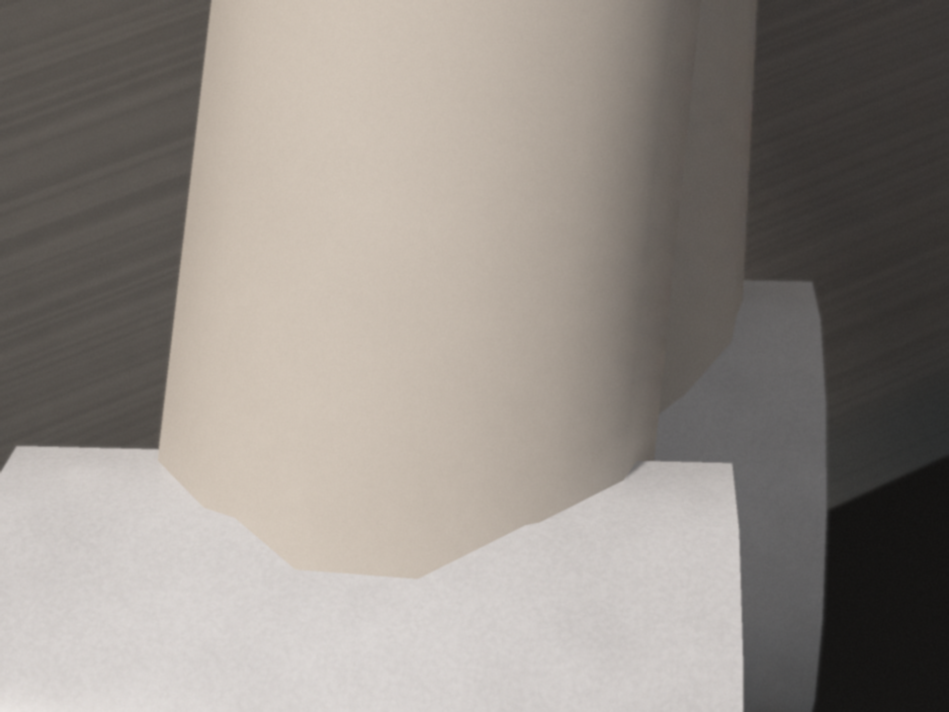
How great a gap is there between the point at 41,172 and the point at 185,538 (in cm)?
20.1

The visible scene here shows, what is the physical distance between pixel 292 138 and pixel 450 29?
0.089 feet

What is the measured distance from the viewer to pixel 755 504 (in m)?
0.436

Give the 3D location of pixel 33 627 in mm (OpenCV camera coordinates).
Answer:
(-59, 36, 300)

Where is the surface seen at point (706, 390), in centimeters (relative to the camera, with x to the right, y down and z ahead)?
(4.6, 0.7, 44.4)

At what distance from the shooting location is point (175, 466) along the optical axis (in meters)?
0.324

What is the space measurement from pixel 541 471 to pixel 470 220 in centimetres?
3.6

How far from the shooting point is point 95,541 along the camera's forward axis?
0.309 meters

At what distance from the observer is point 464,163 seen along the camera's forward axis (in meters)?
0.308

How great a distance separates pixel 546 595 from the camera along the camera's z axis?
30.1cm

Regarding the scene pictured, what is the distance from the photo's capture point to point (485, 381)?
0.308 meters

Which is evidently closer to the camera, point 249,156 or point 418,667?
point 418,667

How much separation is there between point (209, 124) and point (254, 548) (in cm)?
6.5

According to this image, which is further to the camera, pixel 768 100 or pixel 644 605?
pixel 768 100

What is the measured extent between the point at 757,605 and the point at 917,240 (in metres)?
0.260

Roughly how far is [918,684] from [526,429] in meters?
0.368

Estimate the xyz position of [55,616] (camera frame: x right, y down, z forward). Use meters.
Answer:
(-0.056, 0.035, 0.301)

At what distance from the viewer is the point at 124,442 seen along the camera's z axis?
1.852ft

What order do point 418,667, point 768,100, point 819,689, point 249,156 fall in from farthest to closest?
1. point 819,689
2. point 768,100
3. point 249,156
4. point 418,667

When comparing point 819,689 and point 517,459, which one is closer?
point 517,459

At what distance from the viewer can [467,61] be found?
1.013 ft

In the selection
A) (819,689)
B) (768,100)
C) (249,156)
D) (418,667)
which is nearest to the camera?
(418,667)

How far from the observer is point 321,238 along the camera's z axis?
309 mm
